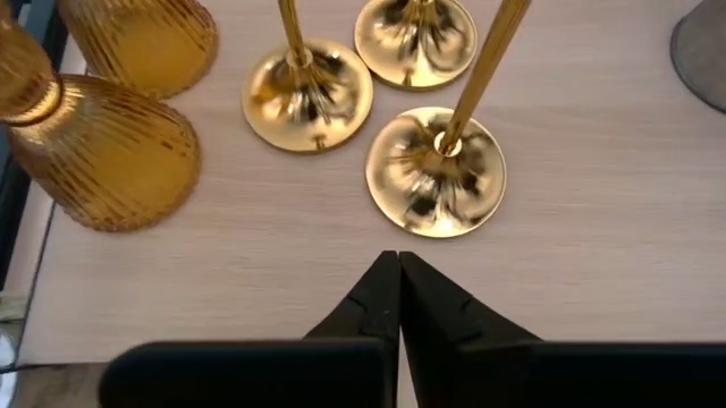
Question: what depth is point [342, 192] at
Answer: 0.177 m

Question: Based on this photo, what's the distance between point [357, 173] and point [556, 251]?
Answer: 0.100 m

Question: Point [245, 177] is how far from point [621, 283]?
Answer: 0.183 m

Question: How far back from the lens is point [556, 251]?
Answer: 0.170 m

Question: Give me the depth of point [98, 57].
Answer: 0.174 m

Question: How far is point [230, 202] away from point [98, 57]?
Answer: 0.094 m

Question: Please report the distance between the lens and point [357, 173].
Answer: 0.180 m

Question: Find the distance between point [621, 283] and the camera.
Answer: 0.166 m

